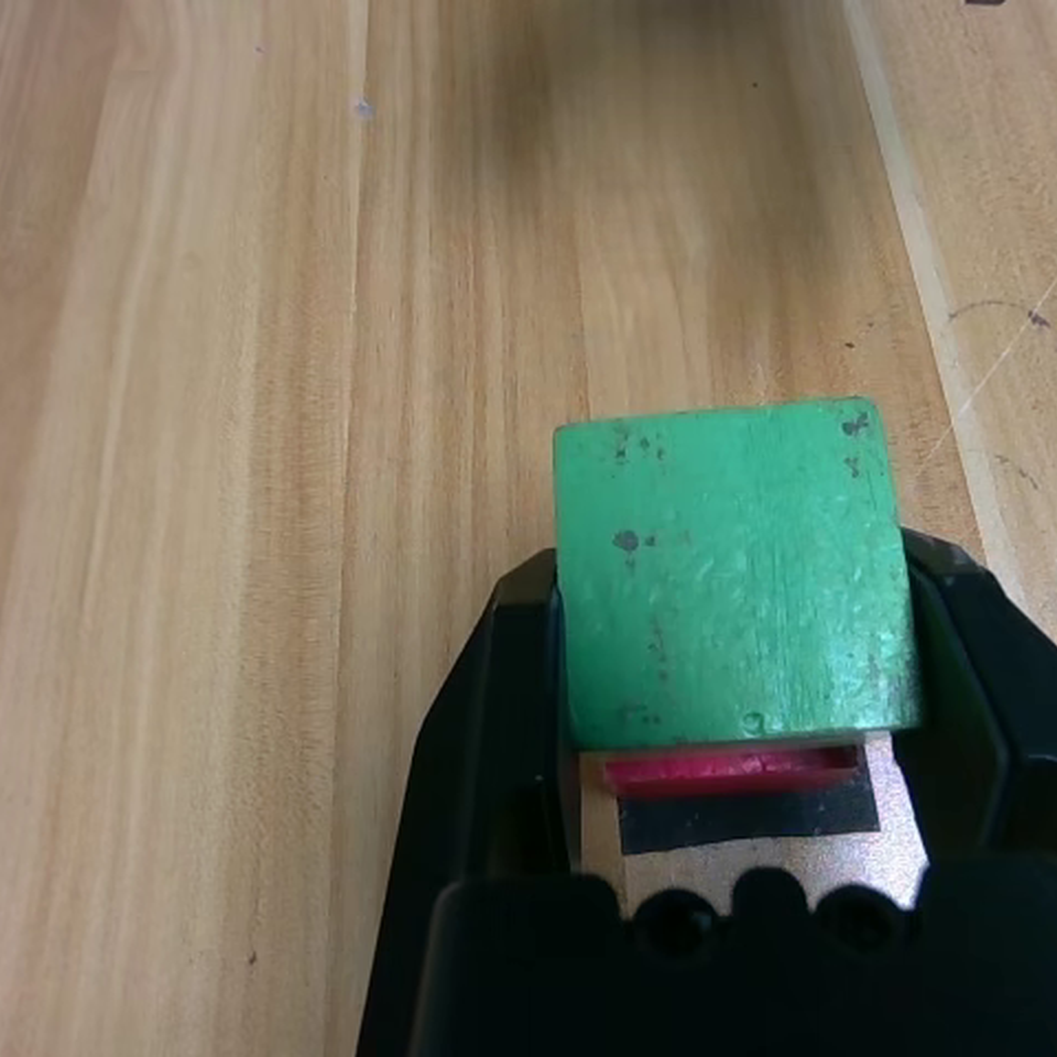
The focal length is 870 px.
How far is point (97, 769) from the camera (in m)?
0.185
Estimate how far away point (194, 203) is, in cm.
24.2
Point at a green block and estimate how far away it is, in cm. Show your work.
Pixel: (734, 582)
Endpoints: (561, 591), (904, 562)
Apparent span = sqrt((904 - 561)**2 + (591 - 562)**2) = 344 px
Actual span ~ 4.0 cm
Depth = focal length * actual span / apparent span = 870 * 4.0 / 344 = 10.1 cm
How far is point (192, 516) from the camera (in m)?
0.206
